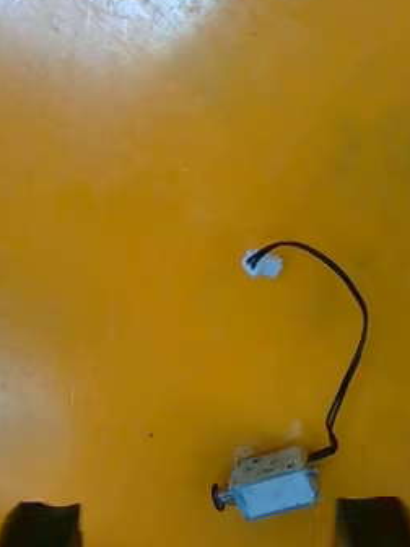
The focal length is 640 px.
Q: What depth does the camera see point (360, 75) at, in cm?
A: 14.6
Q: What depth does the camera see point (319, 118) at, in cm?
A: 14.9
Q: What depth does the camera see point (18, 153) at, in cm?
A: 15.8
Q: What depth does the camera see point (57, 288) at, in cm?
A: 16.6
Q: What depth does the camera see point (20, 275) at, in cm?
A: 16.6
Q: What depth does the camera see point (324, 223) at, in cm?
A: 15.6
